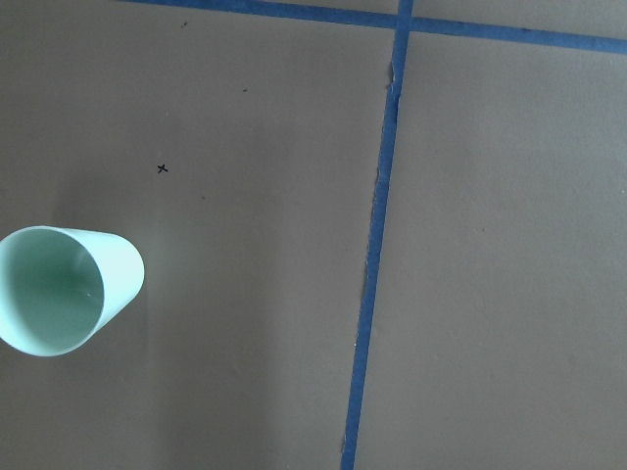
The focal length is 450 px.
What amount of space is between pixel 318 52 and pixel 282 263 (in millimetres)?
158

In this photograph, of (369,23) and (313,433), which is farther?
(313,433)

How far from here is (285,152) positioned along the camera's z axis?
336mm

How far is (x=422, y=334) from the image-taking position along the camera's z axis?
0.343 meters

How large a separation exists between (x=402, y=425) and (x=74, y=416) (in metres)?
0.254

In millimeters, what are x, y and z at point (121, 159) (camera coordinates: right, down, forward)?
(-144, -56, 338)

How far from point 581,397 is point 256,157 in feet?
1.005

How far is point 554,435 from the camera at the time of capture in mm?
346

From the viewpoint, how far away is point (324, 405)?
0.349 m

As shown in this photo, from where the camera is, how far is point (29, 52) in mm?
334

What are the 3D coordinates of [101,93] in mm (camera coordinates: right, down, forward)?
(-158, -104, 335)

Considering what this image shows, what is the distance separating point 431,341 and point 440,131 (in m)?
0.157

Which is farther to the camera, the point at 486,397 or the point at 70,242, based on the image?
the point at 486,397

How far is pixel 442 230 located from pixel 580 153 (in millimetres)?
115

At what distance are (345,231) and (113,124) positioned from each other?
0.624 feet

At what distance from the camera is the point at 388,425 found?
348 millimetres

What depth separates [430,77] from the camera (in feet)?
1.084

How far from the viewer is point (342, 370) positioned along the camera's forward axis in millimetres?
346

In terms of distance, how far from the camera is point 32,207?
34.2 cm

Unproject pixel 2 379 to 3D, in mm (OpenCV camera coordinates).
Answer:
(-244, 114, 351)
